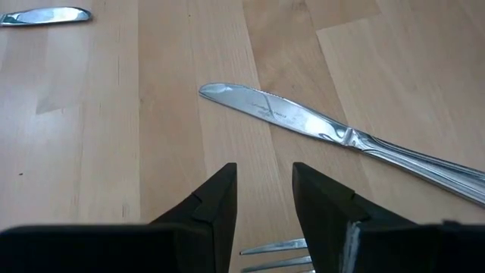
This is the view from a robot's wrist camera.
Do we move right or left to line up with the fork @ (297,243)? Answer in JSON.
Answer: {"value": "right"}
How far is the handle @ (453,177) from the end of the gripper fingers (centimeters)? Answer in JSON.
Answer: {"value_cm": 10.2}
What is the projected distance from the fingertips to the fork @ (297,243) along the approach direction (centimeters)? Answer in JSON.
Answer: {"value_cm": 0.8}
